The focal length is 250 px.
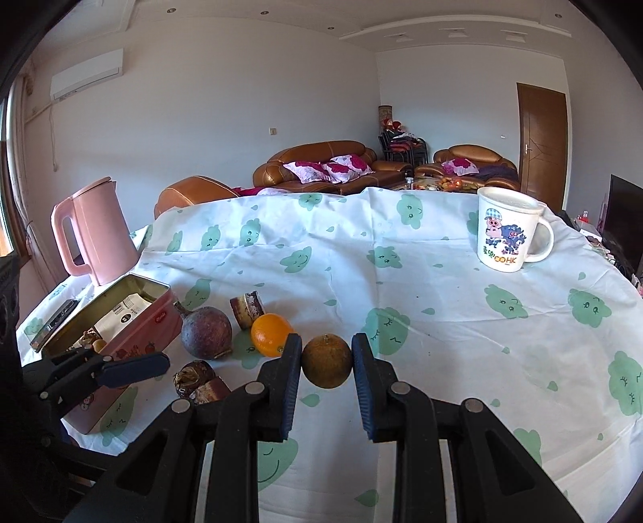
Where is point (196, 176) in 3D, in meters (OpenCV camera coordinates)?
(-0.841, -0.662, 1.367)

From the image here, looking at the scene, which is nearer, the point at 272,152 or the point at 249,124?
the point at 249,124

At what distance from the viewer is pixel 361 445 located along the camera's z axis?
0.13 meters

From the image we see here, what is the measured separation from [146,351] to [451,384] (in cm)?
28.0

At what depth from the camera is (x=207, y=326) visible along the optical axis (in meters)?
0.19

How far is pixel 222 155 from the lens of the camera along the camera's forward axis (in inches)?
89.70

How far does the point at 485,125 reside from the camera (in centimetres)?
274.8

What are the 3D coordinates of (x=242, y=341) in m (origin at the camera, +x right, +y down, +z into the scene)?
(-0.079, 0.061, 0.223)

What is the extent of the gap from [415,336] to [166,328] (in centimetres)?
24.8

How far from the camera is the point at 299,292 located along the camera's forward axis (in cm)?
28.2

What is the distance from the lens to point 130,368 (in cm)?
11.9

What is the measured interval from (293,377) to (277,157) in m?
2.99

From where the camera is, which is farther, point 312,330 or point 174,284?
point 174,284

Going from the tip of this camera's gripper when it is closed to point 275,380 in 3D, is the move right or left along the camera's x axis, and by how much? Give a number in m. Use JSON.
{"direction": "left", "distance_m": 0.019}

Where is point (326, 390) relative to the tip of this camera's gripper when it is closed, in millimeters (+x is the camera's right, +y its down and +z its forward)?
(0, 47, 40)

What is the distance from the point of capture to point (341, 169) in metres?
2.70

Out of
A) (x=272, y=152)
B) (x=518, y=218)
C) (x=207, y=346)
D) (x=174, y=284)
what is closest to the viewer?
(x=207, y=346)

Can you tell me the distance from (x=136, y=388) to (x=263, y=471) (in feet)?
0.50

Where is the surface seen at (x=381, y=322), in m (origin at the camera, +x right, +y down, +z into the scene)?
(0.050, 0.039, 0.211)

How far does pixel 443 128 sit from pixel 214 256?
14.430 feet

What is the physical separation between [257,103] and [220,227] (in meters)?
2.76

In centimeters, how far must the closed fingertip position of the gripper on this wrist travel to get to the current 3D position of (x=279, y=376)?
4.7

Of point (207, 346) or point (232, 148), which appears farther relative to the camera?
point (232, 148)

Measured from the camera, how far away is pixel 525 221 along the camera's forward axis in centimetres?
22.0

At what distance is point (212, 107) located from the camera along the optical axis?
197.1 centimetres

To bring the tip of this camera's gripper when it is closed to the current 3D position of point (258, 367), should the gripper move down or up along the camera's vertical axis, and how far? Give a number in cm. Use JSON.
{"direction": "down", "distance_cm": 4.0}

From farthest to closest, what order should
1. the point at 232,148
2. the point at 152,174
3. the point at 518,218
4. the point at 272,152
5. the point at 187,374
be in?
the point at 272,152
the point at 232,148
the point at 152,174
the point at 518,218
the point at 187,374
